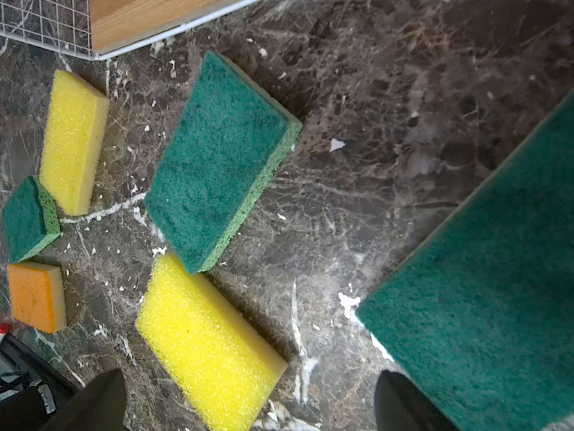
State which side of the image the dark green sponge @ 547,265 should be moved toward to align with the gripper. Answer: left
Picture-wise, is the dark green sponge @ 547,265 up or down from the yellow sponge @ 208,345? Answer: up
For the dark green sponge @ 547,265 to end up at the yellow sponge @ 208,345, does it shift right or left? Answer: left
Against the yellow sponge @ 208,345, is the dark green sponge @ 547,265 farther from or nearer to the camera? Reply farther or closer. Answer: closer
